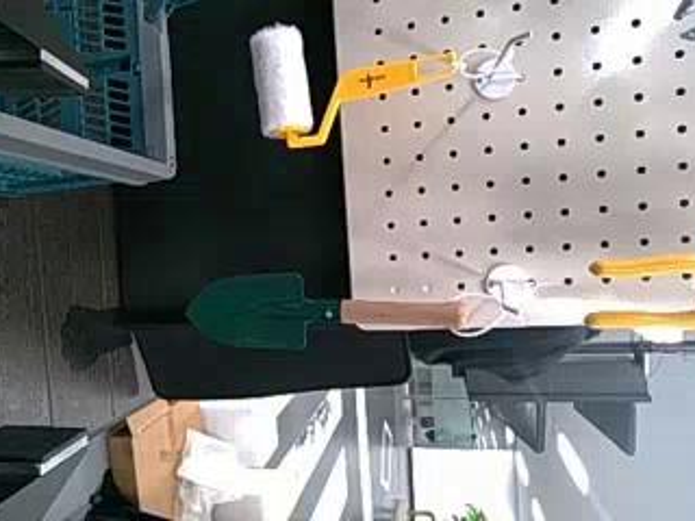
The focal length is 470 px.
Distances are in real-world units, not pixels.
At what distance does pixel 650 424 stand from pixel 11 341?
2.677 meters

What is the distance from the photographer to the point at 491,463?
2.453 meters

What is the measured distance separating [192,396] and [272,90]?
0.349 meters

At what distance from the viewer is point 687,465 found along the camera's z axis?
7.443ft

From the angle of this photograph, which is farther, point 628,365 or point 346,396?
point 346,396

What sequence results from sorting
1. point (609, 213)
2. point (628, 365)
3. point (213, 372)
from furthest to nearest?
point (628, 365), point (213, 372), point (609, 213)

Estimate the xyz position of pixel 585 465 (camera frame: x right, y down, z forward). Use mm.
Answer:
(1145, 996, 2332)

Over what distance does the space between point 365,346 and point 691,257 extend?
268 mm

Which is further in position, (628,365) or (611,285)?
(628,365)

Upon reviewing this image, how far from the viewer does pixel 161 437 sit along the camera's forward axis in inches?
61.46

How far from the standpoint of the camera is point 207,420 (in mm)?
1758

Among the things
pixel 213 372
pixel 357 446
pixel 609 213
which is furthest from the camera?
pixel 357 446

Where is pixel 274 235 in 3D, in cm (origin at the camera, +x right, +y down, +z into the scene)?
(-7.4, -2.5, 46.9)

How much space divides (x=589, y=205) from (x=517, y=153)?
7.2cm

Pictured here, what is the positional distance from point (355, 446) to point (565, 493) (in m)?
1.046

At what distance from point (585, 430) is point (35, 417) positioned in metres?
2.501

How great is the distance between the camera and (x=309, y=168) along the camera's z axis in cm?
45.8

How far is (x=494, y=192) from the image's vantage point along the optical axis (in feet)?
1.351

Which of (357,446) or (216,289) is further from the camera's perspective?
(357,446)

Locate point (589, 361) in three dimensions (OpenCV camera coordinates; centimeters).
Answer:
(106.0, 44.6, 213.1)

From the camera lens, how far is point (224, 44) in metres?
0.464

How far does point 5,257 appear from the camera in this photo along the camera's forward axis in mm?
364

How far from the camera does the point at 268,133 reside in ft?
1.231
